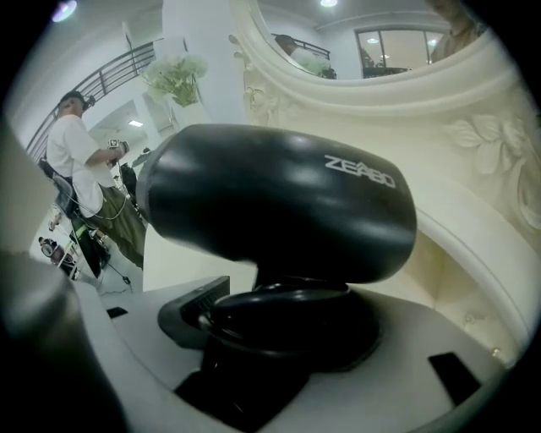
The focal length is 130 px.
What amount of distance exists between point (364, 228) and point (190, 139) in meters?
0.100

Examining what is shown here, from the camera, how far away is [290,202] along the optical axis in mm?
53

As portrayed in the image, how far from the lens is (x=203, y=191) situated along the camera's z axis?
0.055 meters

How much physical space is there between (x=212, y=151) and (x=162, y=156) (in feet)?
0.111

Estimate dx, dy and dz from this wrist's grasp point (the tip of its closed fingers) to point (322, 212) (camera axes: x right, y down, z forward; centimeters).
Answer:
(2.9, -5.4, -5.5)

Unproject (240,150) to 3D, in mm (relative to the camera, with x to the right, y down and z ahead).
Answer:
(-14, -30, 56)

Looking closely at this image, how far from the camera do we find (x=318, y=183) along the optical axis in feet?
0.170

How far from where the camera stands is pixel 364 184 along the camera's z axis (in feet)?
0.170

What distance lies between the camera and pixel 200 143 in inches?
2.27

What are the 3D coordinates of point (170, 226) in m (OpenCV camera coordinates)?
(-0.058, 0.007, 0.064)

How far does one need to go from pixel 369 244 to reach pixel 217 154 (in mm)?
85

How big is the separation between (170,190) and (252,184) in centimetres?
4.4

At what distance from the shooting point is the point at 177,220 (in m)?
0.061

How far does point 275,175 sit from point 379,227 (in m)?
0.054

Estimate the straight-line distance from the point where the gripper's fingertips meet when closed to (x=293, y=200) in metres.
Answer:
0.082

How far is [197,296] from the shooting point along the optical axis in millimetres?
65

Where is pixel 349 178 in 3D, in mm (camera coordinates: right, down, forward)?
(37, -17, 52)

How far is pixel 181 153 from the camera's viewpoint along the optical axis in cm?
5.6

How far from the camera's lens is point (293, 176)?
0.173 feet

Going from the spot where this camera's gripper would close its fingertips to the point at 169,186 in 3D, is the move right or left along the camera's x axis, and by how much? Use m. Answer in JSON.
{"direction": "left", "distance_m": 0.045}

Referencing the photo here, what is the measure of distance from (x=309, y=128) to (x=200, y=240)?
27.3 centimetres
